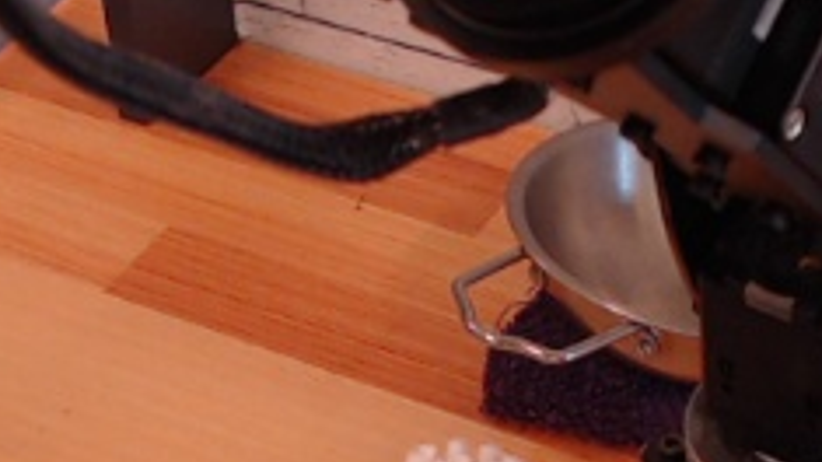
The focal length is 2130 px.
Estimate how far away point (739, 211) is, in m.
0.34
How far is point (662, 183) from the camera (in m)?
0.32
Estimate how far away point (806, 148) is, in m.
0.27
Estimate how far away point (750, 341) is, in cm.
32.5
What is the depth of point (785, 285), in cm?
31.5
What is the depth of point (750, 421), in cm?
33.6
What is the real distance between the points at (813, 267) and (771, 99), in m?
0.05
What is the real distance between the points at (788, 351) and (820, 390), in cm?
0.8
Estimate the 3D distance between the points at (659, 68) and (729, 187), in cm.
4.9
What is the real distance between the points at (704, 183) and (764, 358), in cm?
3.4
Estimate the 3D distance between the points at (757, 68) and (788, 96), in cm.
0.6
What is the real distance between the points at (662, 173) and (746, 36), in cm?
5.9
